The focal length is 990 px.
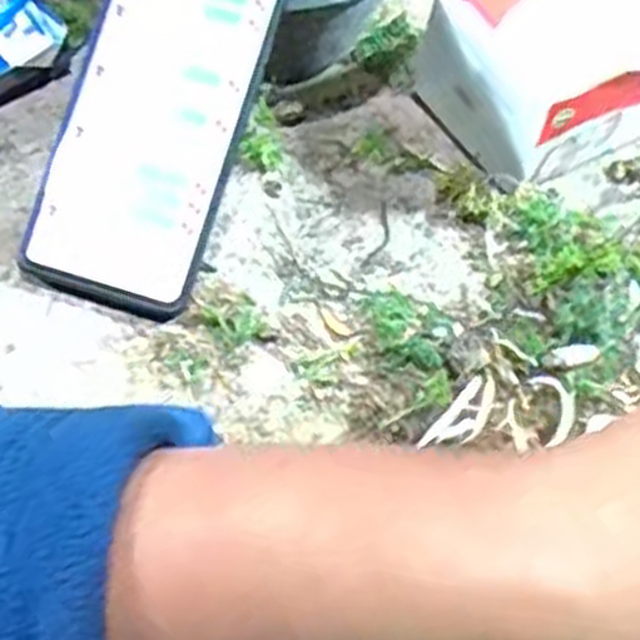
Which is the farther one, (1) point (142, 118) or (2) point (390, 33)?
(2) point (390, 33)

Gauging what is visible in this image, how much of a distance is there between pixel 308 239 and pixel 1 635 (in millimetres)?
300

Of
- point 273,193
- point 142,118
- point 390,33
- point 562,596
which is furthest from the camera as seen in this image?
point 390,33

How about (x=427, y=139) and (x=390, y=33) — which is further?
(x=390, y=33)

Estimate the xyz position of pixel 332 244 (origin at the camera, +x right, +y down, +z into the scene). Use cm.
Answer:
(0.6, -3.5, 46.3)

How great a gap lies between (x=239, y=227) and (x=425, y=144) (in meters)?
0.103

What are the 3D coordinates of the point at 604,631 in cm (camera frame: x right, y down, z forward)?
(4.2, 4.7, 14.7)

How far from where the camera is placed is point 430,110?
1.713 ft

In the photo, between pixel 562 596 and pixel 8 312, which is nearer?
pixel 562 596

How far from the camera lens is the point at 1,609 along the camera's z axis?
18.6 cm

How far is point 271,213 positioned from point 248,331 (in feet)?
0.232

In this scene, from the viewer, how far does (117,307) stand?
430mm

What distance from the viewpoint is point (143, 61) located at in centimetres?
43.9

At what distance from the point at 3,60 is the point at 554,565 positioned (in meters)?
0.432

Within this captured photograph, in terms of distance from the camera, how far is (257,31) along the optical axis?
443mm

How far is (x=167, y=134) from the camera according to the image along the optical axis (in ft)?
1.408

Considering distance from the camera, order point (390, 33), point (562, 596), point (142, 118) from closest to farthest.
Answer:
point (562, 596), point (142, 118), point (390, 33)

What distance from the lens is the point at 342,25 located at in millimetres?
490

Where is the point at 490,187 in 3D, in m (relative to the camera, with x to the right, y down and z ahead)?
(0.078, -0.061, 0.464)

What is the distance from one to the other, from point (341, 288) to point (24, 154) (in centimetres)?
17.1

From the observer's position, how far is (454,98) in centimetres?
49.2

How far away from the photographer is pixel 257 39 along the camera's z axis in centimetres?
44.4
